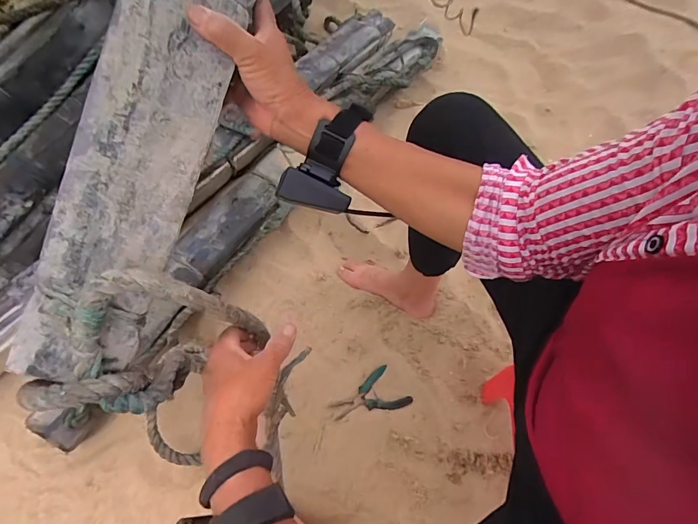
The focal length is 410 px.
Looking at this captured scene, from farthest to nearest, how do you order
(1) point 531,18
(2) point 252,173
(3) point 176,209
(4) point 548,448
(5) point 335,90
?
(1) point 531,18 → (5) point 335,90 → (2) point 252,173 → (3) point 176,209 → (4) point 548,448

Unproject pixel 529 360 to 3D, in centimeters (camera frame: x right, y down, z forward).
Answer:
(22.0, 12.0, 49.6)

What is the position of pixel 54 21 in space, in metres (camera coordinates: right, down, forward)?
(-0.570, -0.465, 0.788)

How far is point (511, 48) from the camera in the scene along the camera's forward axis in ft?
4.110

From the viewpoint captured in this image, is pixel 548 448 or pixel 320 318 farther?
pixel 320 318

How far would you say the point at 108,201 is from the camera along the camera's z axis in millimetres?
344

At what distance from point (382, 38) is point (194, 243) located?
824 millimetres

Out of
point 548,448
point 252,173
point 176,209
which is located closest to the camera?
point 548,448

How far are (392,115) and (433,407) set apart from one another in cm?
80.9

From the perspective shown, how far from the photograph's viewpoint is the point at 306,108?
36.4 cm

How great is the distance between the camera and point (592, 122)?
111.0 centimetres

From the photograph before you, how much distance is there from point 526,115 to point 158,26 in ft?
3.487

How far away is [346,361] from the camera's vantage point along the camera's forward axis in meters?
0.836

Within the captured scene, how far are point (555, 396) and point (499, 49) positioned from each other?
124.4 cm

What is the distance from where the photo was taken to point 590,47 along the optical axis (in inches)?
45.32

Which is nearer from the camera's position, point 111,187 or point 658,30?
point 111,187

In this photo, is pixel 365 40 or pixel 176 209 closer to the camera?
pixel 176 209

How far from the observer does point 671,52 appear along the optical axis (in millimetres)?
1079

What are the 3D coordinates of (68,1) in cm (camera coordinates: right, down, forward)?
(-53.9, -50.1, 78.3)

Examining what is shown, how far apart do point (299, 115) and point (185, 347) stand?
1.837ft

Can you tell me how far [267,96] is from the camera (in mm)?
360

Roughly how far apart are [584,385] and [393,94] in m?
0.988

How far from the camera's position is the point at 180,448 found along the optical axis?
722 mm
